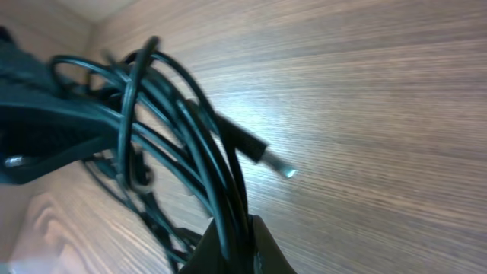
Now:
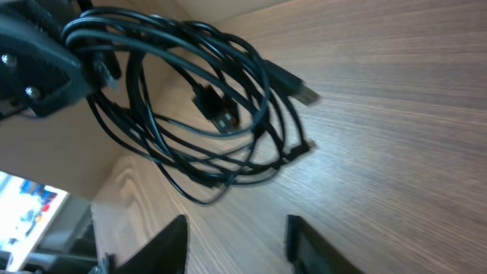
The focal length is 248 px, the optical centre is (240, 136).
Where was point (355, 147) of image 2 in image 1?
[292, 112]
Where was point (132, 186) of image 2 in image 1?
[57, 227]
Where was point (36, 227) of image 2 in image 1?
out of view
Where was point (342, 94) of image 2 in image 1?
[265, 62]
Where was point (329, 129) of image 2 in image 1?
[261, 100]
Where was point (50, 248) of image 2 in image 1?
out of view
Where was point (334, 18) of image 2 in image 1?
out of view
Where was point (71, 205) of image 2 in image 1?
out of view
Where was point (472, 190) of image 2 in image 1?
[405, 124]
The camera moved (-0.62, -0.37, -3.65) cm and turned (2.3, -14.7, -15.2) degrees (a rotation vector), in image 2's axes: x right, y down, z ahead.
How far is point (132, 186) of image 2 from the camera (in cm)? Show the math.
Match in image 1: (57, 227)
Lens distortion: small
Corrected for the turn = (57, 227) rotated by (-2.3, 14.7, 15.2) degrees = (124, 187)
Disparity in x = 124 − 132 = -8 px, too small to triangulate
Depth ≈ 70.2 cm
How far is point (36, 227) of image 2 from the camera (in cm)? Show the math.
Match in image 1: out of view, so can't triangulate
Depth ≈ 174.5 cm
